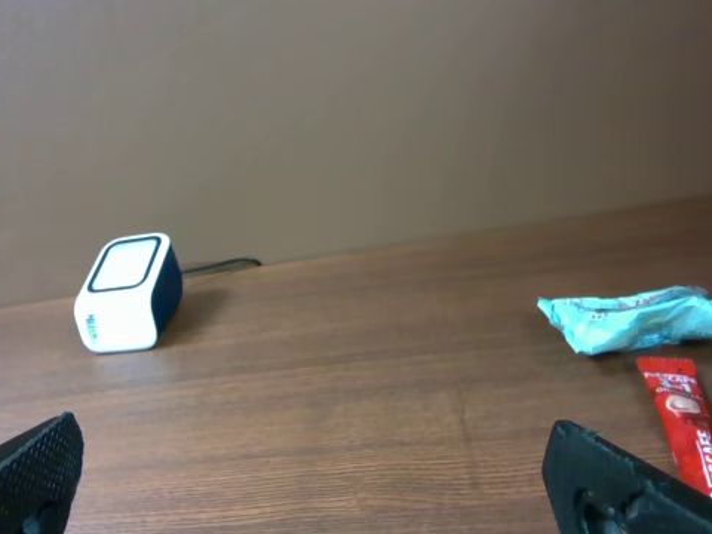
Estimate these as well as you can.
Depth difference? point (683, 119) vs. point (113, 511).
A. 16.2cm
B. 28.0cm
B. 28.0cm
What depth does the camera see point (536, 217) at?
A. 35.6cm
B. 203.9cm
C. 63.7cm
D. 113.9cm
C. 63.7cm
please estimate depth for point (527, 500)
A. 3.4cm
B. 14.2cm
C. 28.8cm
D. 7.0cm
C. 28.8cm
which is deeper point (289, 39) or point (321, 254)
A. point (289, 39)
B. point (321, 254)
B. point (321, 254)
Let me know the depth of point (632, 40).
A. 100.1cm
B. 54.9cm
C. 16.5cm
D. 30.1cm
B. 54.9cm
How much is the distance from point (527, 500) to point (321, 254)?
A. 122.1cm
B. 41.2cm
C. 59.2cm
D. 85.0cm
B. 41.2cm
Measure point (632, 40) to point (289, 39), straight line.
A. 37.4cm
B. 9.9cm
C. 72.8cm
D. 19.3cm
A. 37.4cm
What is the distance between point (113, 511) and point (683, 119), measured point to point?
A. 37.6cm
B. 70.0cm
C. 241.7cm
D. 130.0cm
B. 70.0cm
